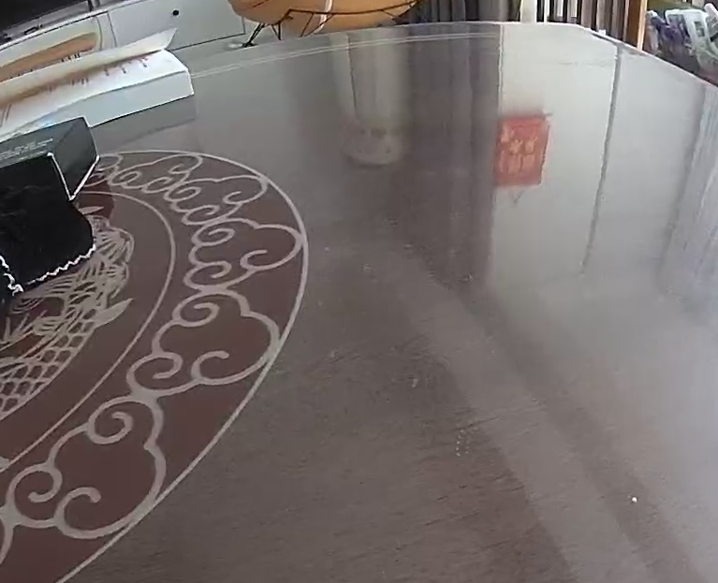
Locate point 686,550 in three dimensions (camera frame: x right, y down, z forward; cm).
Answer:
(8.9, 6.0, 12.3)

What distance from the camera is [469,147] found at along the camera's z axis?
31.1cm

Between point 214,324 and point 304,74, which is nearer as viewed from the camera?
point 214,324

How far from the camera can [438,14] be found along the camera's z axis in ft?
7.81

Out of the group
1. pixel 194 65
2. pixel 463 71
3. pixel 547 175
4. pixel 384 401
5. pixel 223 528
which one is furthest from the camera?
pixel 194 65

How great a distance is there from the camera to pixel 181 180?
29.8 centimetres

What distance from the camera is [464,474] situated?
144 millimetres

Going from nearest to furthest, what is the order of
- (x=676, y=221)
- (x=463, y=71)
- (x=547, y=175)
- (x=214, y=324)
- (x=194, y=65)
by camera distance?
(x=214, y=324) → (x=676, y=221) → (x=547, y=175) → (x=463, y=71) → (x=194, y=65)

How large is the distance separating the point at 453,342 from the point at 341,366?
0.04m

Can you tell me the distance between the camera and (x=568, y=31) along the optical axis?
2.014ft

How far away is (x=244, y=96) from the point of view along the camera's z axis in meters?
0.41

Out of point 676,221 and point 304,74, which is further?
point 304,74

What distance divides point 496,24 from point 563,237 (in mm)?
477

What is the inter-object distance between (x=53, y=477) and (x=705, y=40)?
934 millimetres

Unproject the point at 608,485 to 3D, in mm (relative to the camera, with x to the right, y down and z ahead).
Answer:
(69, 48, 140)

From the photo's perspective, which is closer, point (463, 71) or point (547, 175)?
point (547, 175)

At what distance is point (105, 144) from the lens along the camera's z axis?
0.36m

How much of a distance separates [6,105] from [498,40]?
0.46 m

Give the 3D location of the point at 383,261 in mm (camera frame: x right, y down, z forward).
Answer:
(9, -12, 223)

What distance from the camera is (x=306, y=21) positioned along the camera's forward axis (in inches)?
73.61

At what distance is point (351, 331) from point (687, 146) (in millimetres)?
295

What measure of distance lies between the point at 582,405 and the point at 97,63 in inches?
18.49

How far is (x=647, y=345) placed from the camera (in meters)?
0.18
